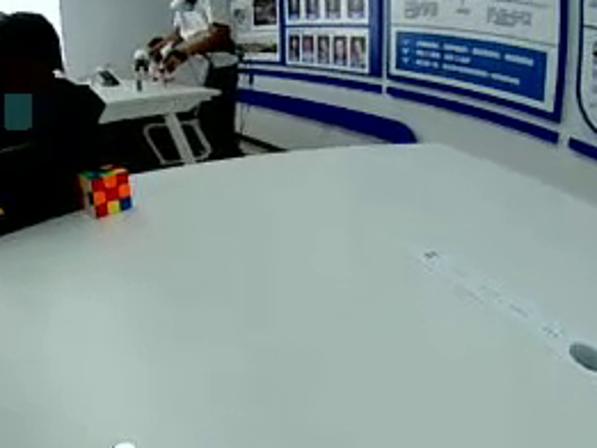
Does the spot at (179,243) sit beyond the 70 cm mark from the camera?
No.
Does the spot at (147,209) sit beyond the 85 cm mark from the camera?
No.
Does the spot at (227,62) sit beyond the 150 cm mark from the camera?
Yes.
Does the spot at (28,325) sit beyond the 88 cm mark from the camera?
No.
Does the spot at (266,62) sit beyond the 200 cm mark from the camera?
Yes.
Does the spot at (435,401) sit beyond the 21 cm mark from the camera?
Yes.
